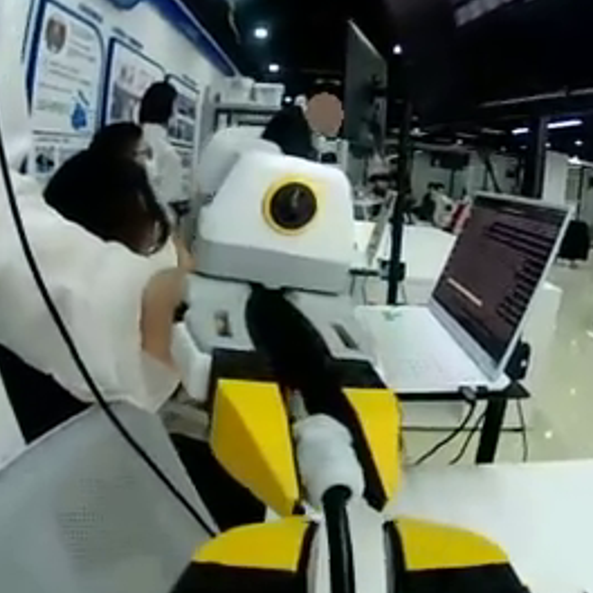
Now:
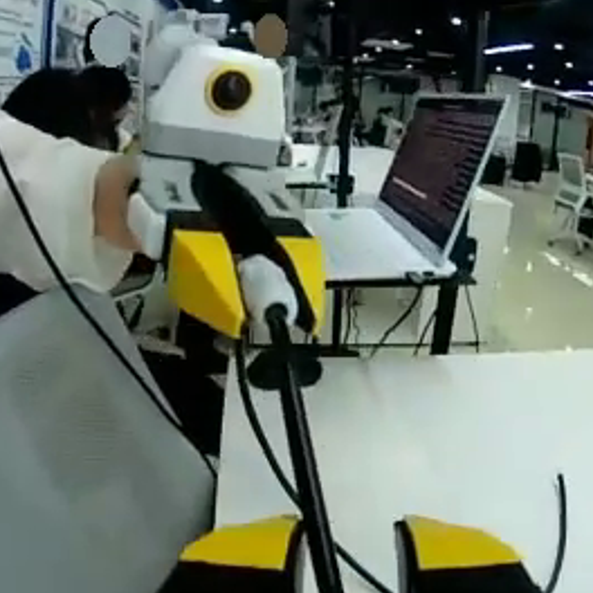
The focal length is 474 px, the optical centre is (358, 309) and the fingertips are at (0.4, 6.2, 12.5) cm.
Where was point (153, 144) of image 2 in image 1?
[205, 264]
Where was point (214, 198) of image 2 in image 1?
[271, 336]
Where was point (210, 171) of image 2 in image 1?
[268, 298]
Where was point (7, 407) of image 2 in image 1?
[47, 530]
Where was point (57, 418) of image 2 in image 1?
[96, 542]
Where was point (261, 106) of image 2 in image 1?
[327, 225]
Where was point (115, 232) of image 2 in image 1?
[161, 353]
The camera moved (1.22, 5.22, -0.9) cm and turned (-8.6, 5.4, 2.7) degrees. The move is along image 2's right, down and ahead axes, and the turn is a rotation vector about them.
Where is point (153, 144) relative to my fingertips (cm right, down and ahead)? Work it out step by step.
Same point in image 1: (205, 264)
Lens distortion: too large to triangulate
Estimated depth: about 22.2 cm
Right of the camera: about -10.7 cm
Down from the camera: about -8.7 cm
From the fingertips = (right, down, depth) - fingertips = (-10.7, -8.7, 22.2) - (0.4, 6.2, 12.5) = (-11.1, -14.9, 9.7) cm
If I closed now, would that point be between the fingertips? no
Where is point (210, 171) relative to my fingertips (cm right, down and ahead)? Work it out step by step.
Same point in image 1: (268, 298)
Lens distortion: too large to triangulate
Estimated depth: about 24.0 cm
Right of the camera: about -8.0 cm
Down from the camera: about -7.5 cm
From the fingertips = (right, down, depth) - fingertips = (-8.0, -7.5, 24.0) - (0.4, 6.2, 12.5) = (-8.4, -13.7, 11.5) cm
If I closed now, would that point be between the fingertips? no
